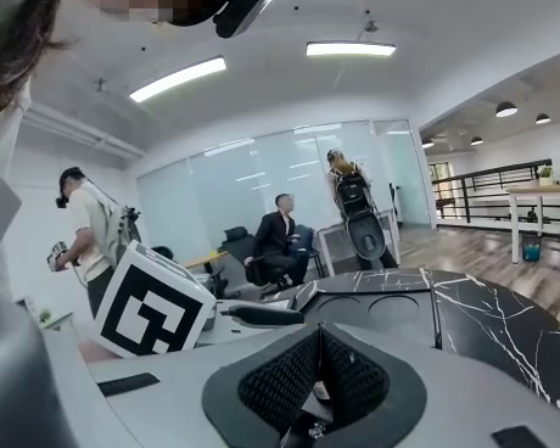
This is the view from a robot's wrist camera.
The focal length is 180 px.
Give the depth of point (386, 117) relative to the camera.
2.87 m
Quick check: how far is point (421, 129) from point (429, 222)?
1.94 m
From the camera, how far is point (251, 87)?
2.94 m
Range to point (290, 188)?
3.02 m
I want to know how far point (429, 222) is from the camera.
2.97 m
Estimate how far from the lens point (421, 129) is.
2.82 m
Please report the distance between the lens and point (235, 266).
2.94 m
what depth is point (334, 264) at
2.87 m
